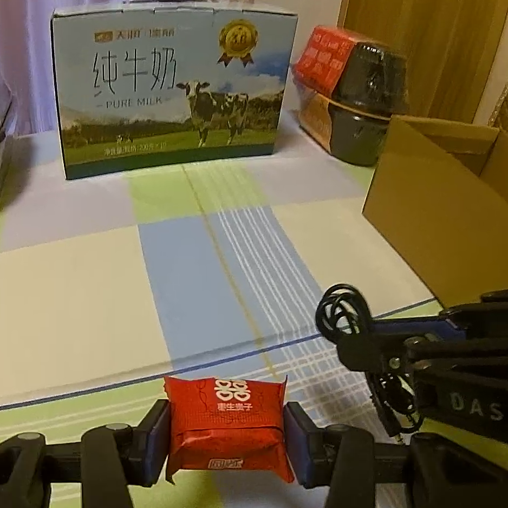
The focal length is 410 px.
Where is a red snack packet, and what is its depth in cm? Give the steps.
Position in the image: (223, 423)
Edge pixels: (228, 468), (230, 380)
Size in the image = √((230 - 228)² + (468 - 380)²) = 88 px
Physical size ≈ 3.3 cm
Depth = focal length × physical size / size in the image = 410 × 3.3 / 88 = 15.4 cm
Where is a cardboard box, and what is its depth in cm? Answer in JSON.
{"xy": [157, 83], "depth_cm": 39.3}
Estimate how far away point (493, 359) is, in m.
0.111
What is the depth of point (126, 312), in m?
0.322
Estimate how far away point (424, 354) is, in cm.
14.0
